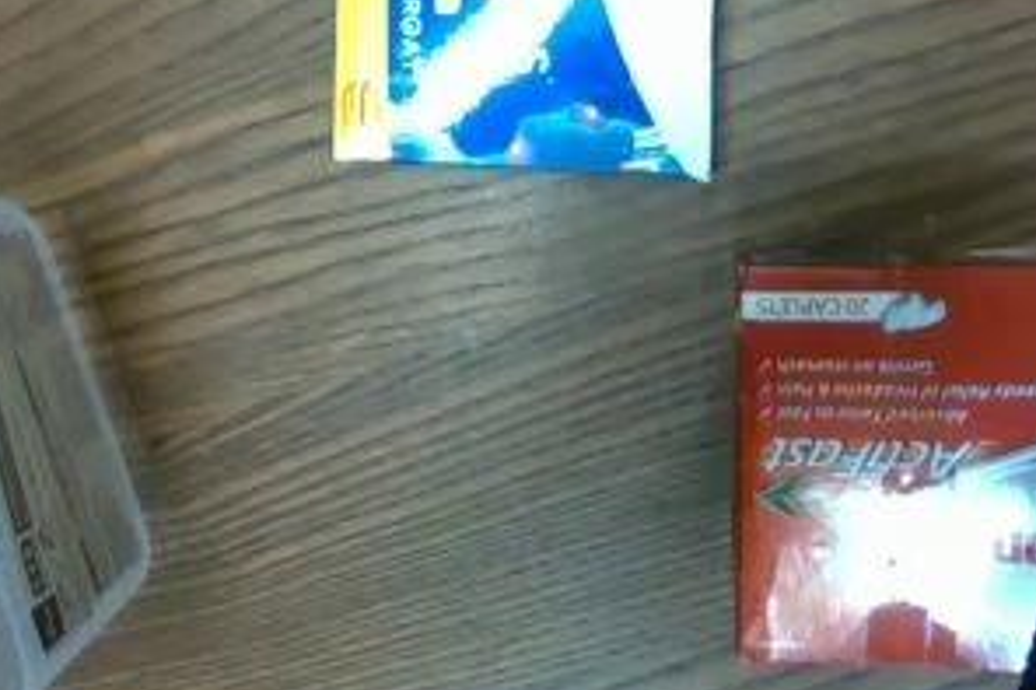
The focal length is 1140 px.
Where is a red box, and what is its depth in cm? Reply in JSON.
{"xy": [915, 362], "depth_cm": 22.8}
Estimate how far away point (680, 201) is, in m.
0.264
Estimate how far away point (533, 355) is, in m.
0.276
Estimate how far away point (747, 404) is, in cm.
23.7
